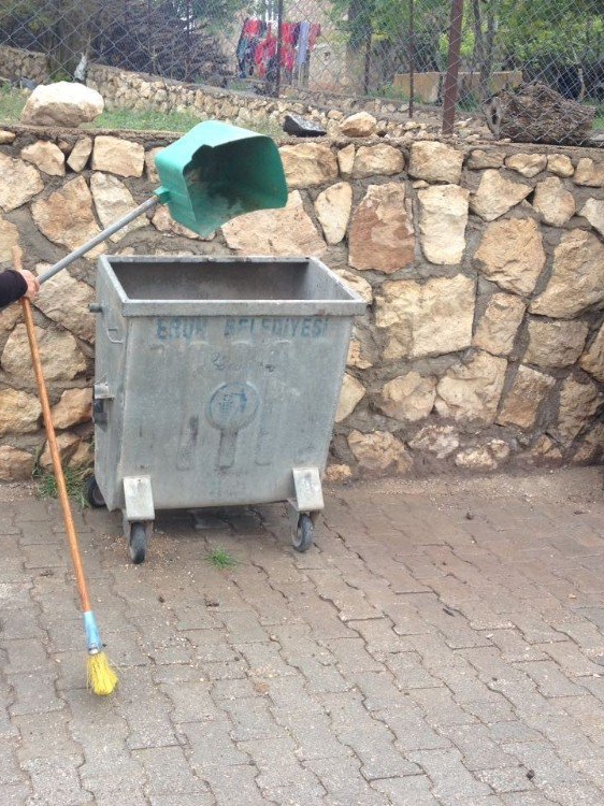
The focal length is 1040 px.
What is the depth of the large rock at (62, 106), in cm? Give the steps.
Opposite edges: (25, 102), (104, 105)
Real size ~ 37.0 cm
Size in pixels = sqrt((104 - 25)**2 + (105 - 102)**2) = 79 px
Depth = focal length * real size / size in pixels = 1040 * 37.0 / 79 = 487.1 cm
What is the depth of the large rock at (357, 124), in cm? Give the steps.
Opposite edges: (338, 125), (376, 125)
Real size ~ 19.1 cm
Size in pixels = 376 - 338 = 38 px
Depth = focal length * real size / size in pixels = 1040 * 19.1 / 38 = 522.7 cm
